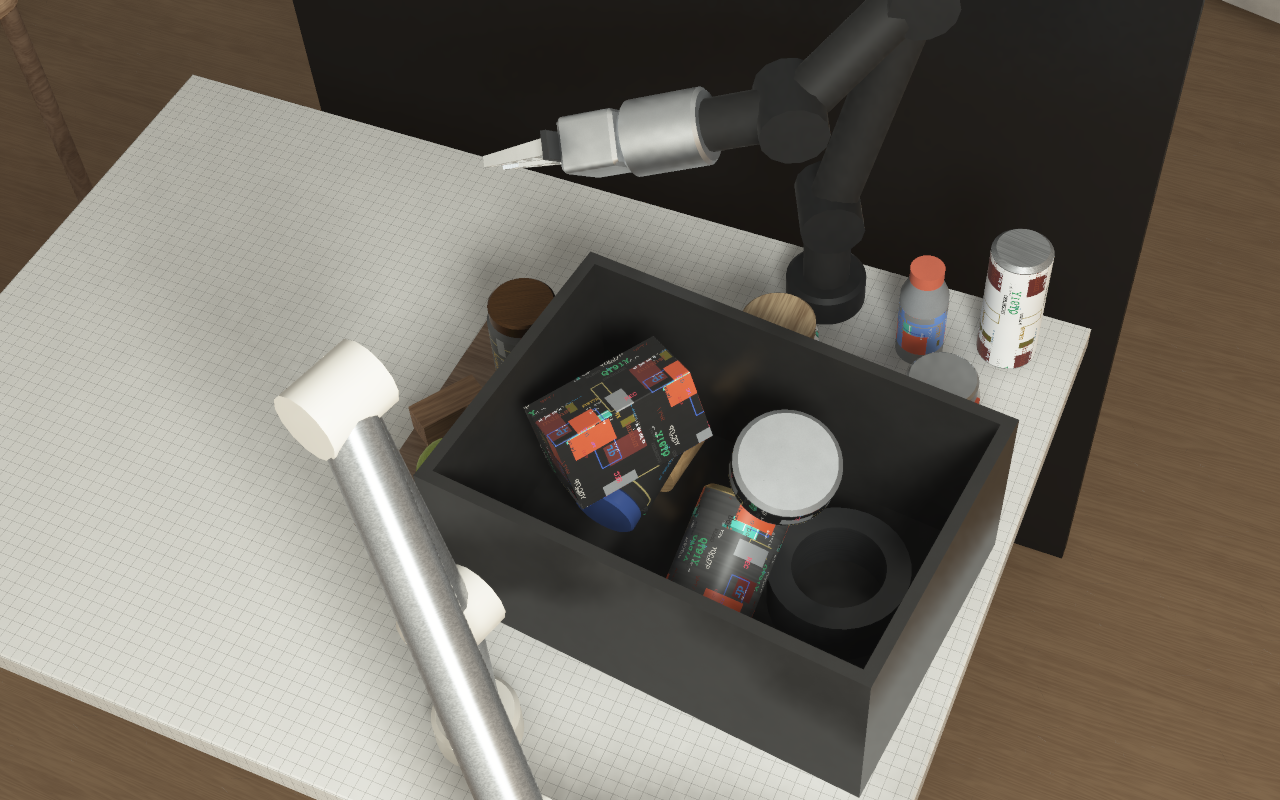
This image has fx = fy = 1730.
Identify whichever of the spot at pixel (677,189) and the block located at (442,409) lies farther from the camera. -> The spot at pixel (677,189).
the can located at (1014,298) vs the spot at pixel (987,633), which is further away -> The spot at pixel (987,633).
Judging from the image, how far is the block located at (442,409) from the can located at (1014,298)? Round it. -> 0.5 m.
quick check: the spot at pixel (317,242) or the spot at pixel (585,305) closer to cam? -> The spot at pixel (585,305).
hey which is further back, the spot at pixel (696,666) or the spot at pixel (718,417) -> The spot at pixel (718,417).
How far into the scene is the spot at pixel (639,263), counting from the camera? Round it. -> 1.7 m.
